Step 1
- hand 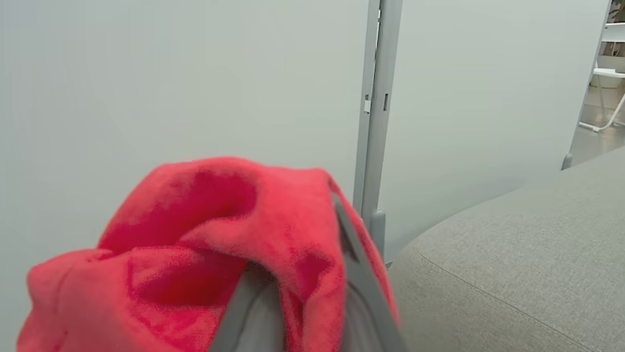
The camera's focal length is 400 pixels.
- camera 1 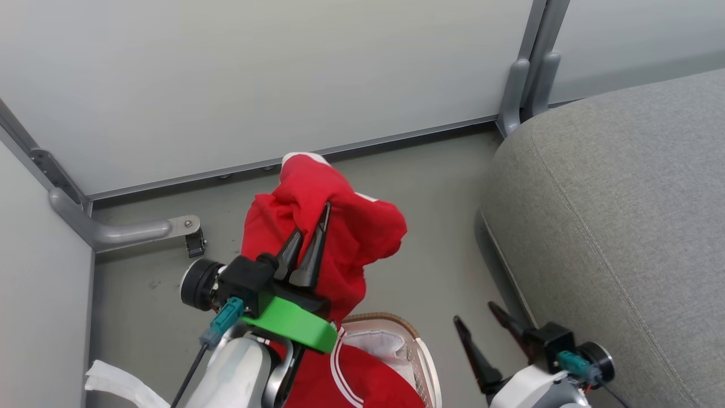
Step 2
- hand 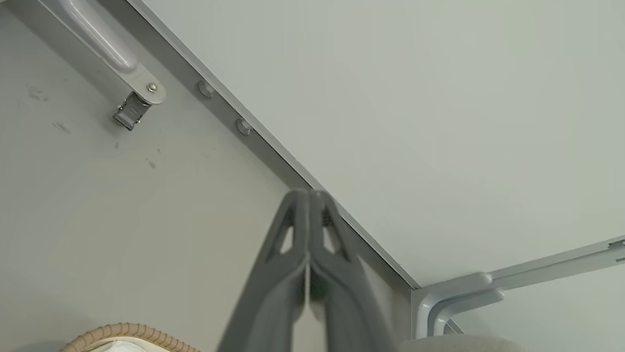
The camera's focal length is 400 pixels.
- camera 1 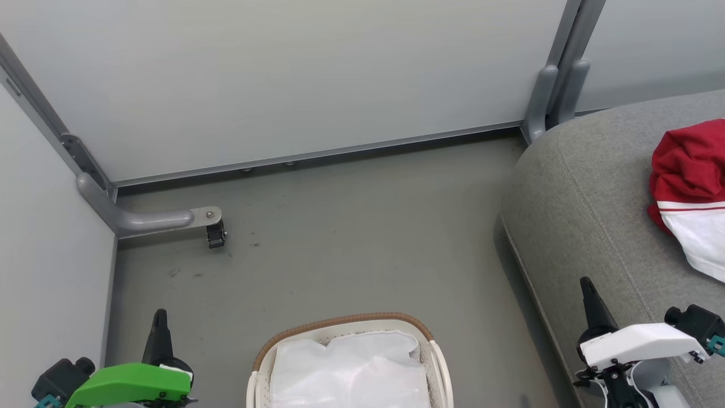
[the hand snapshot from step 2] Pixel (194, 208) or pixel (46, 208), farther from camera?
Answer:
pixel (194, 208)
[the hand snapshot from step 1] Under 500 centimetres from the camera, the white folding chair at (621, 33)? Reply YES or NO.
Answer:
YES
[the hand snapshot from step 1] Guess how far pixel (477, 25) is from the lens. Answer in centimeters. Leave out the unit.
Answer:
90.2
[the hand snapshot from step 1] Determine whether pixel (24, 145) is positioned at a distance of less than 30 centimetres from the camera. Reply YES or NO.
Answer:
NO
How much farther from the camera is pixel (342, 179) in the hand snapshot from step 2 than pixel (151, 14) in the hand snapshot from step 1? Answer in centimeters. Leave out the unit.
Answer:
27.6
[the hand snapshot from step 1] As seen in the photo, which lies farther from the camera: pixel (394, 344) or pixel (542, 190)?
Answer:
pixel (542, 190)
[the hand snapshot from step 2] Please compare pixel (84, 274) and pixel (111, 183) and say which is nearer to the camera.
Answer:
pixel (84, 274)
